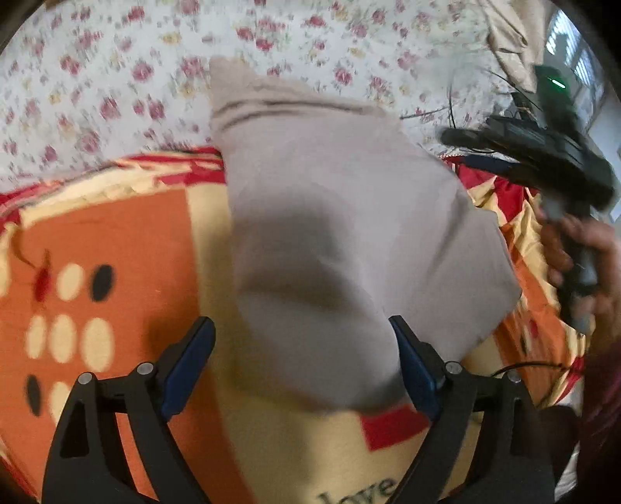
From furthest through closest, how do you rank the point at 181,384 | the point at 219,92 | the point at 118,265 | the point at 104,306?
1. the point at 219,92
2. the point at 118,265
3. the point at 104,306
4. the point at 181,384

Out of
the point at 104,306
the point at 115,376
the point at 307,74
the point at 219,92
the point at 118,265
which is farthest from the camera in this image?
the point at 307,74

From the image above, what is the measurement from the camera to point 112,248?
15.8 centimetres

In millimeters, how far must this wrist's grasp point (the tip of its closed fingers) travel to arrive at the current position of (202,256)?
92

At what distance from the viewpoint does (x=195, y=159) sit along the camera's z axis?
9.76 inches

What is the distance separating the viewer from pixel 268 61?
0.22 m

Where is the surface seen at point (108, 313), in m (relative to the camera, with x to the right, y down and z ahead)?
(-0.134, 0.042, 0.124)

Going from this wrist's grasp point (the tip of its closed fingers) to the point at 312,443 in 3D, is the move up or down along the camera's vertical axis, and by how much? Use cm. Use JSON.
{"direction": "down", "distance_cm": 7.7}

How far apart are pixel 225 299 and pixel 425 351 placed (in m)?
0.13

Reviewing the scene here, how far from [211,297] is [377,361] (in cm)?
11.5

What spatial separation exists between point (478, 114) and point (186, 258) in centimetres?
63.5

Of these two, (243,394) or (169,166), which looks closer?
(243,394)

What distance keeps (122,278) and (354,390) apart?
0.560ft

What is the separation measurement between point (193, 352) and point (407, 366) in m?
0.09

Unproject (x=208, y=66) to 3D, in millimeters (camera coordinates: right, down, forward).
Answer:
(-107, -220, 202)

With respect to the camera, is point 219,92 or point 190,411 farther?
point 219,92

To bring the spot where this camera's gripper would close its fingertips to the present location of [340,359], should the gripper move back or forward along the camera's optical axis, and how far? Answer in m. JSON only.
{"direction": "back", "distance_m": 0.042}

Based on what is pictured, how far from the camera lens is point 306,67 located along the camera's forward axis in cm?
24.1

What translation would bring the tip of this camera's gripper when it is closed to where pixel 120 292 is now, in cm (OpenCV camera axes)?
(-12.9, -0.7, 0.6)

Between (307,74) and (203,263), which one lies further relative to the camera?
(307,74)

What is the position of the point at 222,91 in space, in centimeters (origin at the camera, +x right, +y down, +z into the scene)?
(-8.7, -18.2, 21.4)

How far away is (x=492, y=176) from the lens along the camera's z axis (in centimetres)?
29.4

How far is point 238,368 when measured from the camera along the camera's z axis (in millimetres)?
128

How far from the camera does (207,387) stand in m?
0.12

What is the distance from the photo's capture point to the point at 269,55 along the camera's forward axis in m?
0.22

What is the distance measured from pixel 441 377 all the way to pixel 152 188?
0.912ft

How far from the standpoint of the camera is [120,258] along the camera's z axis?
15.4cm
